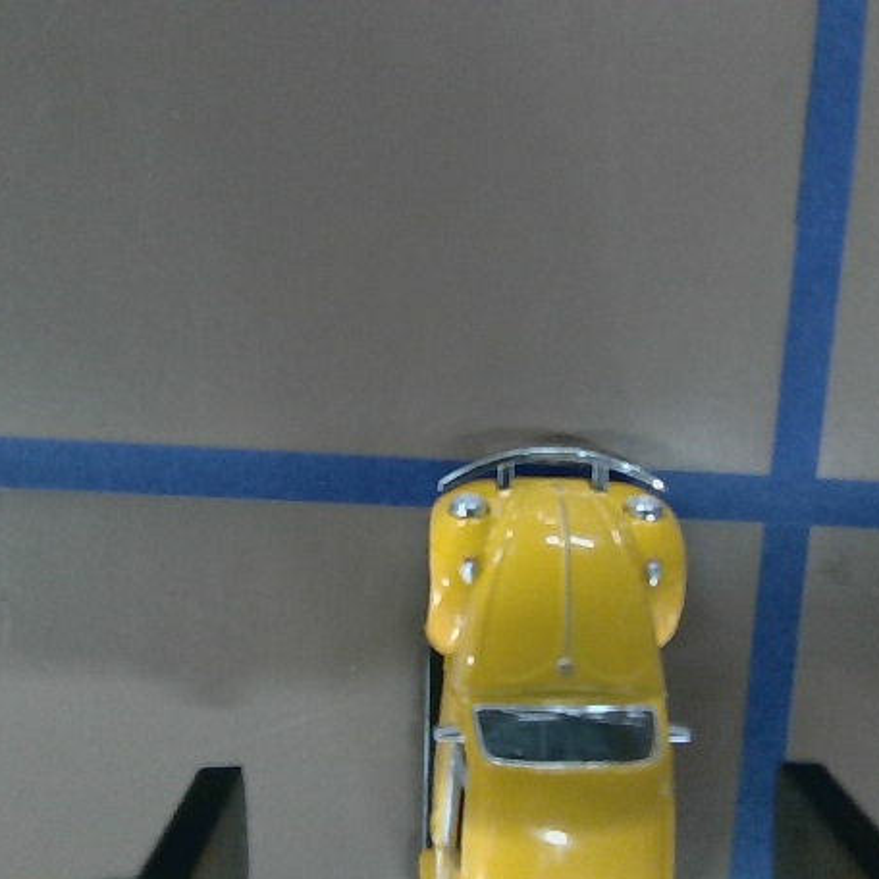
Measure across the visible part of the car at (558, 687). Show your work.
Real span ≈ 4.0 cm
Edges: (440, 684), (663, 691)
Apparent span = sqrt((663 - 440)^2 + (691 - 684)^2) = 223 px
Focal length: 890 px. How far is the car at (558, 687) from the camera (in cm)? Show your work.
Distance = focal length * real span / apparent span = 890 * 4.0 / 223 = 16.0 cm
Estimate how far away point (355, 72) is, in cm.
17.2
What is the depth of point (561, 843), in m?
0.148
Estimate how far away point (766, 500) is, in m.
0.187
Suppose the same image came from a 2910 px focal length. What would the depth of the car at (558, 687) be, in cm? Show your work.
Distance = focal length * real span / apparent span = 2910 * 4.0 / 223 = 52.2 cm
